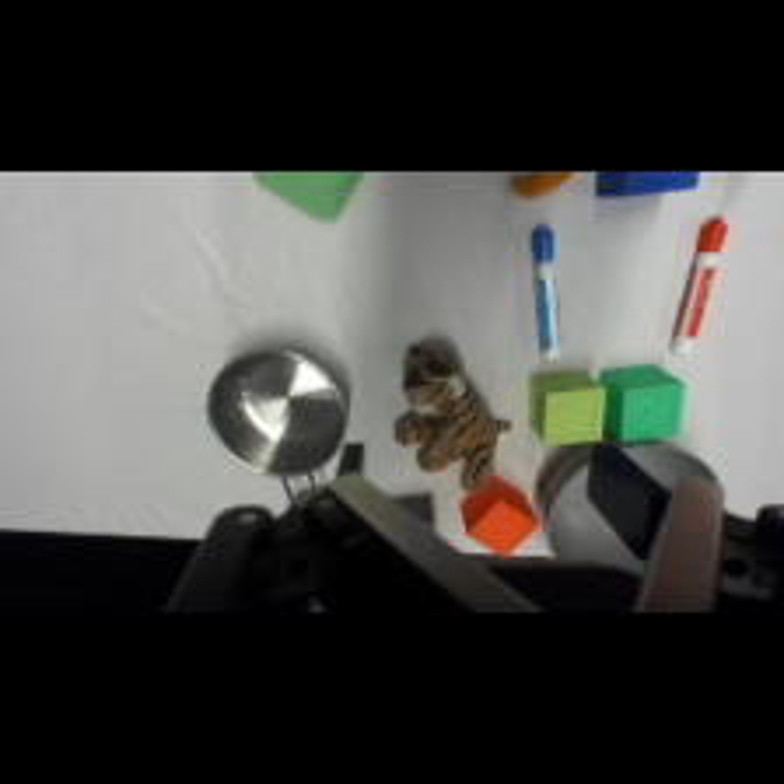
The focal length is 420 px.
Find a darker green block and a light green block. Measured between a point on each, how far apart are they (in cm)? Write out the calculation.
Darker green block: pixel (642, 404), depth ≈ 39.0 cm
Light green block: pixel (565, 411), depth ≈ 39.6 cm
Gap in the image plane ≈ 6.9 cm
Depth gap = 39.6 - 39.0 = 0.6 cm
Straight-line distance = sqrt(gap in the image plane^2 + depth gap^2) = sqrt(6.9^2 + 0.6^2) = 6.9 cm
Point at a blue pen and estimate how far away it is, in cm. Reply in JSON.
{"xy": [547, 313], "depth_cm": 39.5}
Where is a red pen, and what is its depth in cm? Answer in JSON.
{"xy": [712, 239], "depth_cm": 37.4}
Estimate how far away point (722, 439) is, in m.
0.464
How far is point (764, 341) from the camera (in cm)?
42.5
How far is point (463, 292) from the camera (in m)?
0.408
